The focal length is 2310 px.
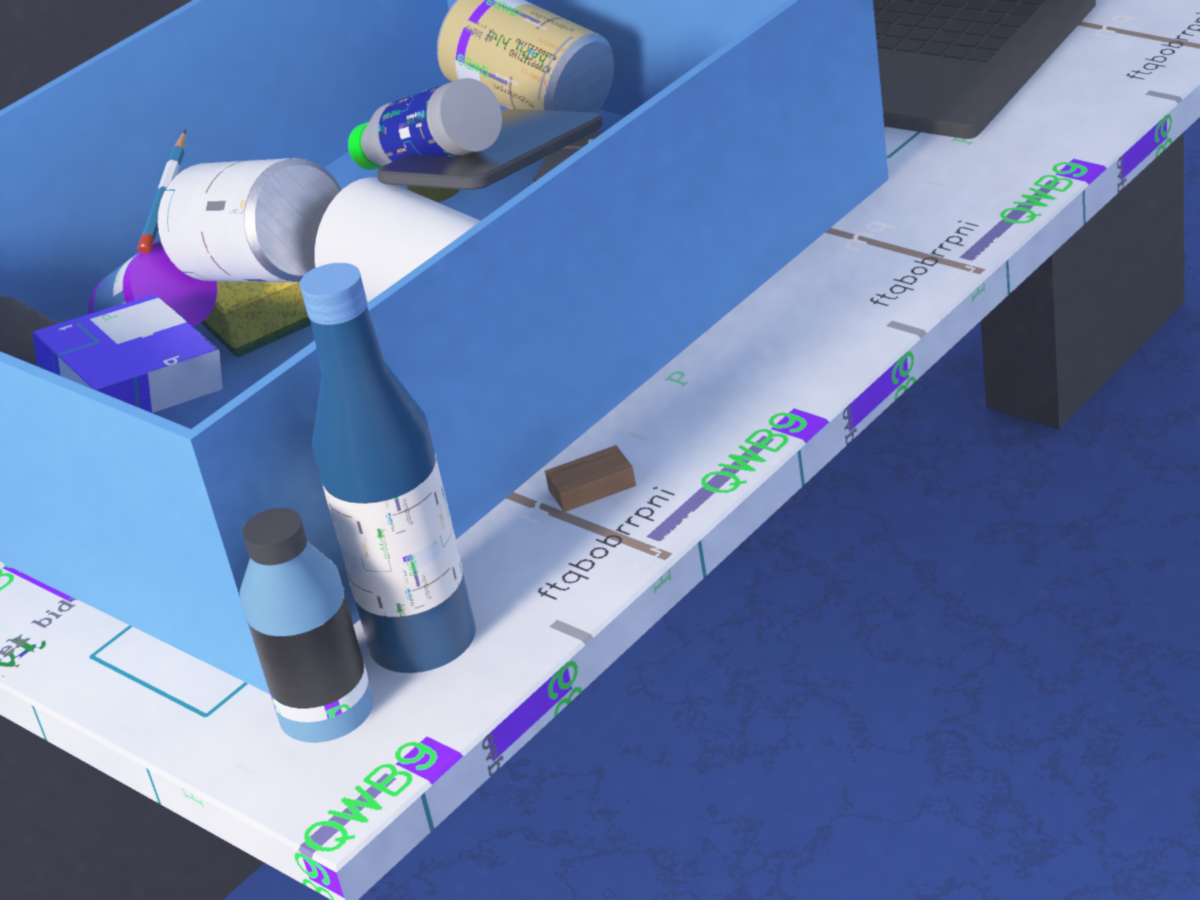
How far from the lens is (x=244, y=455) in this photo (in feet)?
3.854

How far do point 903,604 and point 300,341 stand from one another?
3.961 feet

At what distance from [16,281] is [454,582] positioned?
18.53 inches

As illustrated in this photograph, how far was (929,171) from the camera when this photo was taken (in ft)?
5.200

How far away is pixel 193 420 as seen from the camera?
1.465 m

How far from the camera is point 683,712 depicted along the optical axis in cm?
248.8

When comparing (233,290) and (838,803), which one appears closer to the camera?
(233,290)

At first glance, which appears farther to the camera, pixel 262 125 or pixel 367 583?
pixel 262 125

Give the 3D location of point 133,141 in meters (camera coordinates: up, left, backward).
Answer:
(0.210, 0.317, -1.571)

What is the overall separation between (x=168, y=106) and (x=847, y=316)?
1.625 ft

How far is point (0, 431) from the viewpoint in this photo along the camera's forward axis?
4.195 ft

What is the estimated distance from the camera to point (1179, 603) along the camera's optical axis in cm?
250.9

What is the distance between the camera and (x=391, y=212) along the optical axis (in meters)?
1.355

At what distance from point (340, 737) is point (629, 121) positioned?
399 mm

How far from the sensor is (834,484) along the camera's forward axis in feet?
9.102

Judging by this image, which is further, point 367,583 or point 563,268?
point 563,268

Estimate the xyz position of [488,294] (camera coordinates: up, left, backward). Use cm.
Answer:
(8.7, 6.2, -128.8)
